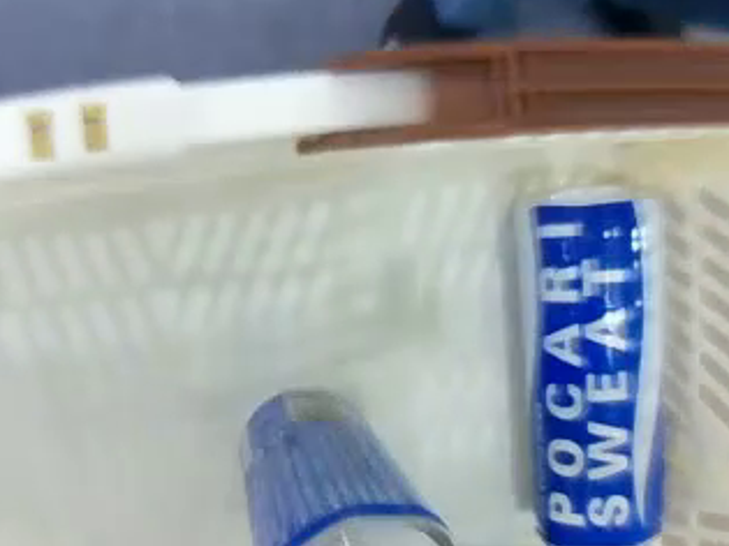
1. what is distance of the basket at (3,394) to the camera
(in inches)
Somewhere near 11.6 inches.
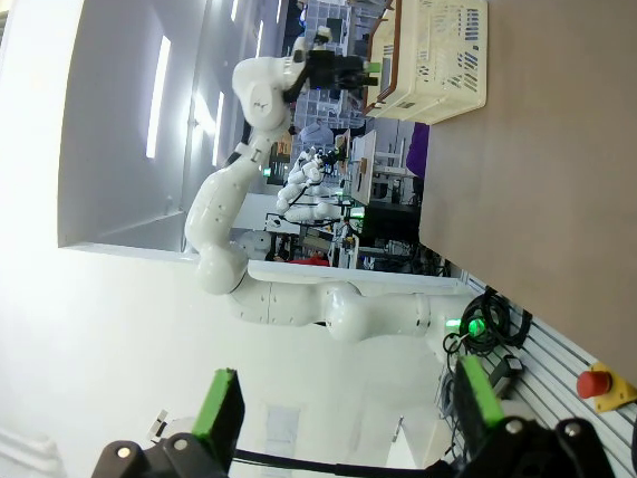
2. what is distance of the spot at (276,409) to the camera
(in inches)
Somewhere near 81.4 inches.
